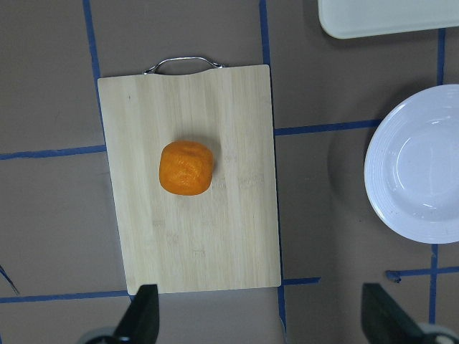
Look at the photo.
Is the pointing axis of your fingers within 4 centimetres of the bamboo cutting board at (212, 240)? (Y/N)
N
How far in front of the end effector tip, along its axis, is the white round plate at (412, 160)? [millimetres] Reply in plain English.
Along the gripper's pointing direction, the white round plate at (412, 160) lies ahead of the fingertips by 320 millimetres.
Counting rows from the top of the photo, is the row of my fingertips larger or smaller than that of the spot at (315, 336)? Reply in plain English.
The row number is smaller for the fingertips.
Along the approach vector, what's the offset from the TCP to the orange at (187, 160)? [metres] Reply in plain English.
Ignoring sideways offset, the orange at (187, 160) is ahead of the fingertips along the tool axis by 0.267 metres.
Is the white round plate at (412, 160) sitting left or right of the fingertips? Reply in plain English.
Horizontally, the white round plate at (412, 160) is offset from the gripper to the right.
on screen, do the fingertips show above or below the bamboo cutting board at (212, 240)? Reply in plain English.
In the picture, the fingertips are below the bamboo cutting board at (212, 240).
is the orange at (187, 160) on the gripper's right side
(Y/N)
N
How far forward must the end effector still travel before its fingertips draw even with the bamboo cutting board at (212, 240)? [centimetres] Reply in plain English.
Looking down the gripper's axis, the fingertips are behind the bamboo cutting board at (212, 240) by 33.4 centimetres.
